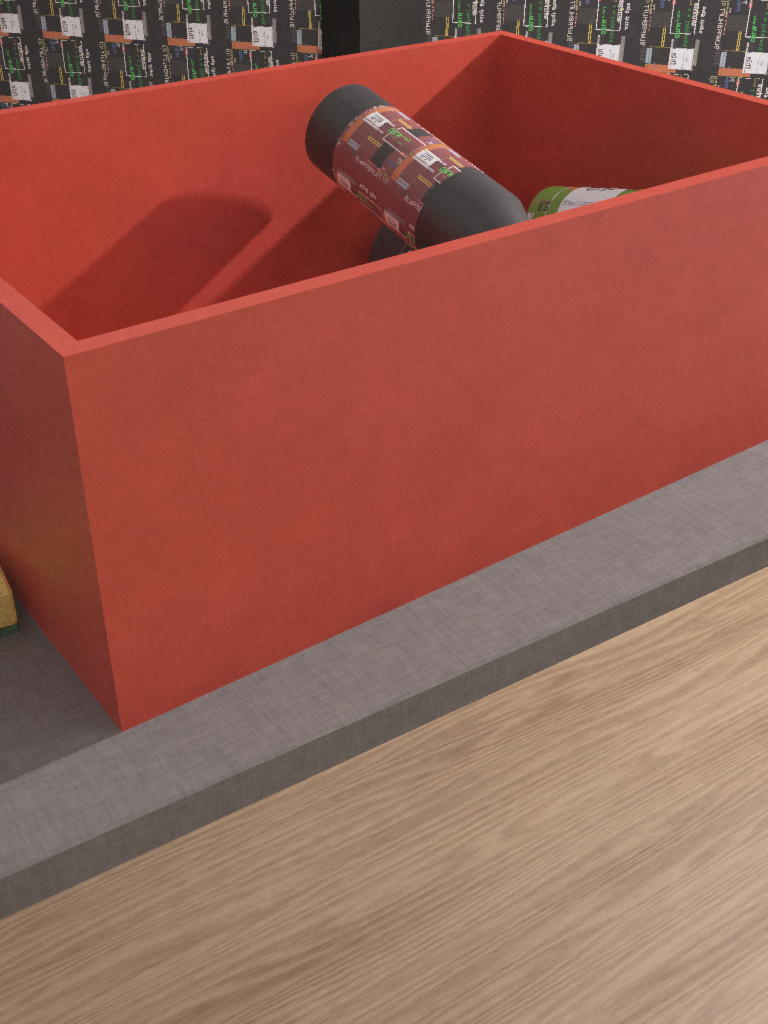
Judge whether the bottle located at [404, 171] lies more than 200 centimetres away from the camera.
no
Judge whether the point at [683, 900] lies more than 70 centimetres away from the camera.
yes
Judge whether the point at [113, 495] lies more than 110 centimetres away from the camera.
no
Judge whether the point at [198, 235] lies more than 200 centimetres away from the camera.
no
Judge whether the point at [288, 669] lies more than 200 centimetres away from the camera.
no
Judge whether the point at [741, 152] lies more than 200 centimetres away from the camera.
no
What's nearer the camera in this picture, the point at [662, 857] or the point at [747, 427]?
point at [747, 427]
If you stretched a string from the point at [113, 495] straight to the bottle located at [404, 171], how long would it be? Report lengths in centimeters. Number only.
43.0
